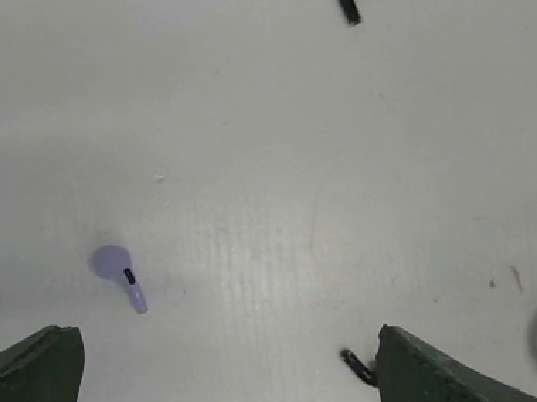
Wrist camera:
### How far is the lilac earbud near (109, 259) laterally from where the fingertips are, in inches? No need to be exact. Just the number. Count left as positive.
+2

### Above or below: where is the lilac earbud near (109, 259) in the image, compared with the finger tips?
above

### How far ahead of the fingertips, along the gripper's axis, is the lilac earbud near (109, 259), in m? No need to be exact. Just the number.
0.08

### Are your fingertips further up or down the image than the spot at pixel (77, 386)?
up

